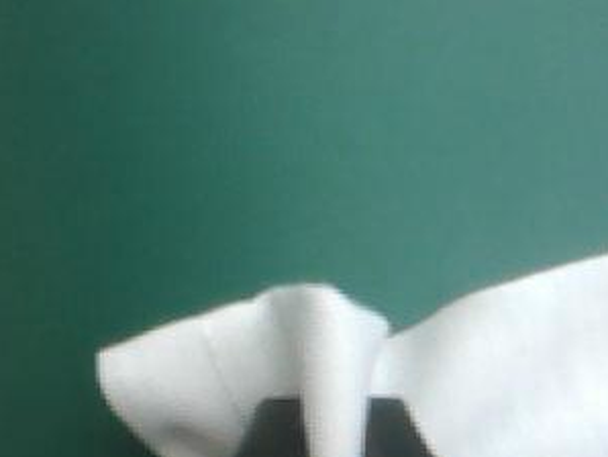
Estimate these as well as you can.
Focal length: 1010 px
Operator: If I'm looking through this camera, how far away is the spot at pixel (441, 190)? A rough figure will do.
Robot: about 0.14 meters
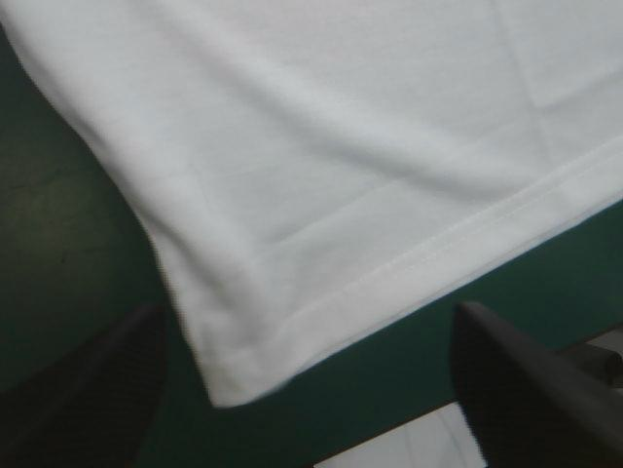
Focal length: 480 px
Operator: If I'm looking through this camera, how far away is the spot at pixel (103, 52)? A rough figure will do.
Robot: about 0.16 meters
